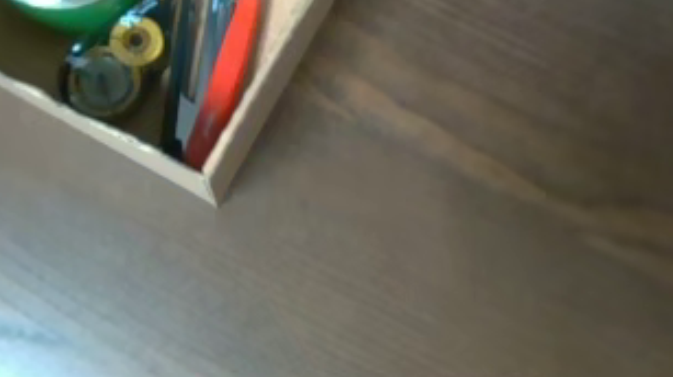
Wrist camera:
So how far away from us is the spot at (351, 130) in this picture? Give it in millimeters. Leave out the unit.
403
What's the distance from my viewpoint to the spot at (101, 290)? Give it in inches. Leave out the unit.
14.7
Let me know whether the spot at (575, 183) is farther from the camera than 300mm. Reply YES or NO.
YES
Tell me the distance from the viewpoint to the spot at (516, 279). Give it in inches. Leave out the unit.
15.9
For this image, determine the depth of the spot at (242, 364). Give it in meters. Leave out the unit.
0.377
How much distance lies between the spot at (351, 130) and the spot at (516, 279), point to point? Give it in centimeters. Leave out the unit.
12.2
